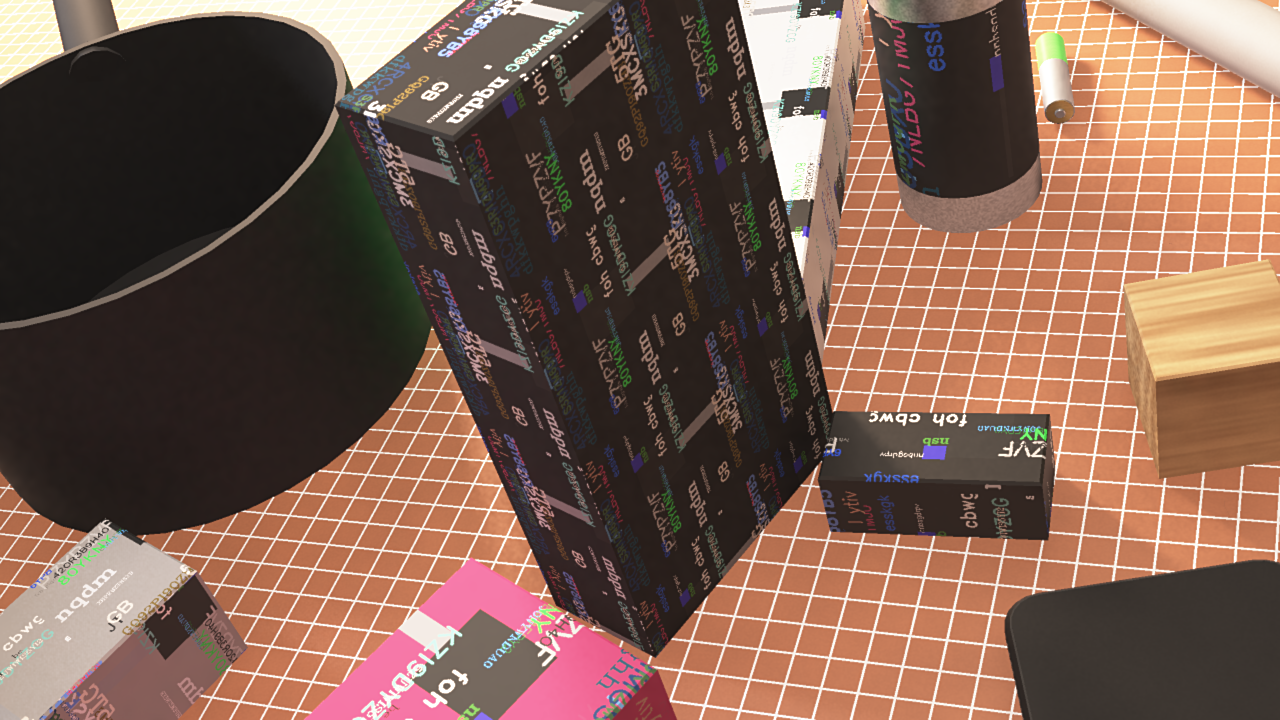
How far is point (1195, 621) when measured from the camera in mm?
397

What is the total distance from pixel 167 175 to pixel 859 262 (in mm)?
274

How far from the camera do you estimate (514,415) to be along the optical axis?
0.393 metres

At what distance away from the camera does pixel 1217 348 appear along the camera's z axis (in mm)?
419

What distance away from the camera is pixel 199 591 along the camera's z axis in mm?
457

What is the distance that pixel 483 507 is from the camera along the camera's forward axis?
19.63 inches

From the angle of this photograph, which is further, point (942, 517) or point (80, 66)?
point (80, 66)

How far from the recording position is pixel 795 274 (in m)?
0.436

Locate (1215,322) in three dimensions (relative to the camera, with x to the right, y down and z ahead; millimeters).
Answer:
(153, -10, 426)

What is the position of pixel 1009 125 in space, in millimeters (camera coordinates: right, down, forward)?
(118, -75, 512)

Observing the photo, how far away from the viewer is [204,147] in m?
0.618

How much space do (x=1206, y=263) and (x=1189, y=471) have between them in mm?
89

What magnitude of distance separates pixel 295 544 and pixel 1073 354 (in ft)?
0.816

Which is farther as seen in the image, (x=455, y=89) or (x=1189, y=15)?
(x=1189, y=15)

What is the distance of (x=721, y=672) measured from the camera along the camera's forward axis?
0.431 meters

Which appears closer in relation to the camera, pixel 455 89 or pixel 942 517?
pixel 455 89

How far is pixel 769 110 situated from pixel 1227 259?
0.158 m
